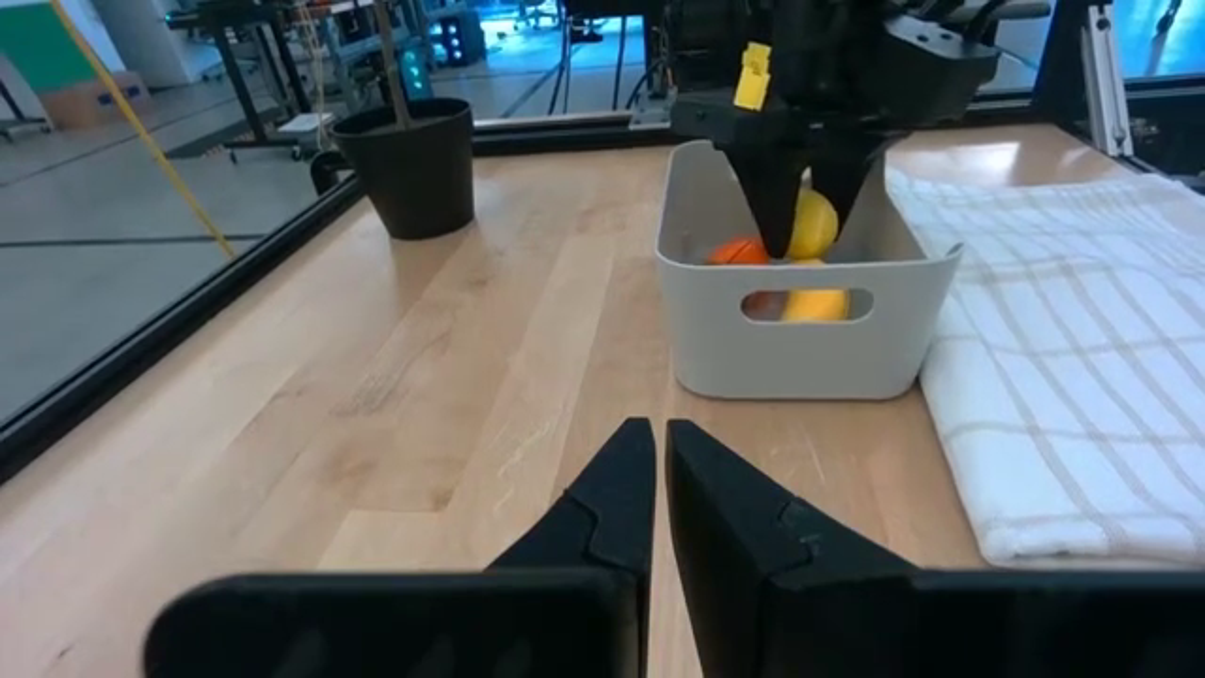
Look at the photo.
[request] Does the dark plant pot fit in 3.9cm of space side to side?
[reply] No.
